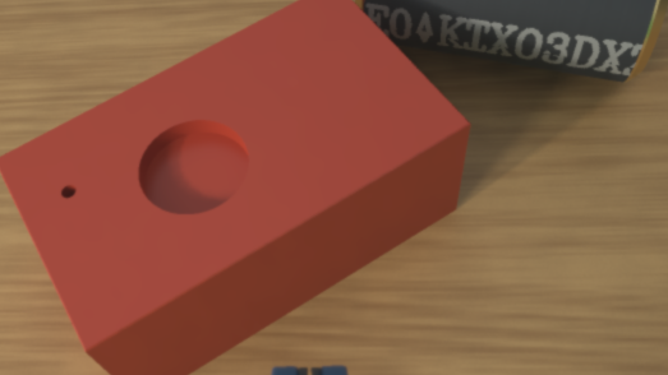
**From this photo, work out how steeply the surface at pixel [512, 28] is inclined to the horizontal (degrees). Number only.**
77

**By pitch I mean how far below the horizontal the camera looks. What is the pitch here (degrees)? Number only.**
59

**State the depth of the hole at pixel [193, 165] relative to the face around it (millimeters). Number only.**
8

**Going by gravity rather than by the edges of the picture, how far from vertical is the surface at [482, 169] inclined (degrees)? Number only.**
90

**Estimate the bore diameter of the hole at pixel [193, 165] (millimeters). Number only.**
39

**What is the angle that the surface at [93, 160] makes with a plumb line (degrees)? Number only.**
90

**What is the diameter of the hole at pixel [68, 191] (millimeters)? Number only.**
5

